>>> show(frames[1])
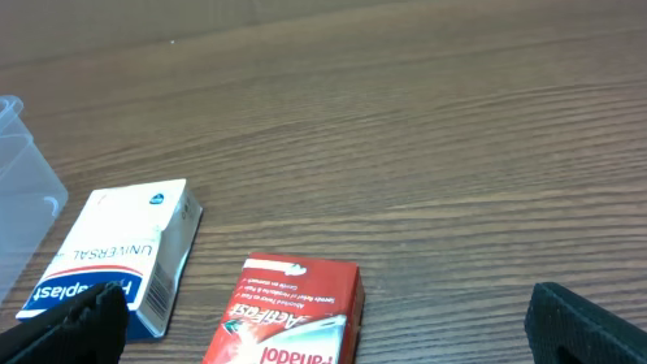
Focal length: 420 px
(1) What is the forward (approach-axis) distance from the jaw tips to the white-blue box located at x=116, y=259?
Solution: 138mm.
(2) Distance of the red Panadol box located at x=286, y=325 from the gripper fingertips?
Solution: 130mm.
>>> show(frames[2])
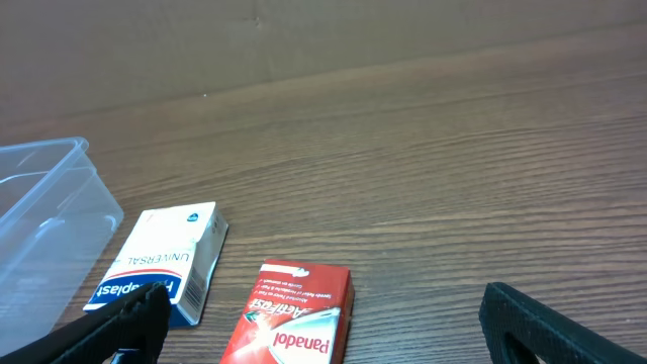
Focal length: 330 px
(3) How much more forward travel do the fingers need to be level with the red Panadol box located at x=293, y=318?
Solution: 82mm.
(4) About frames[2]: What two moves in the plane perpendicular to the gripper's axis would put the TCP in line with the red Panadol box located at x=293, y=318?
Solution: Left 18mm, down 97mm.
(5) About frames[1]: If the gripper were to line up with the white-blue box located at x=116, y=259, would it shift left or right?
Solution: Left.
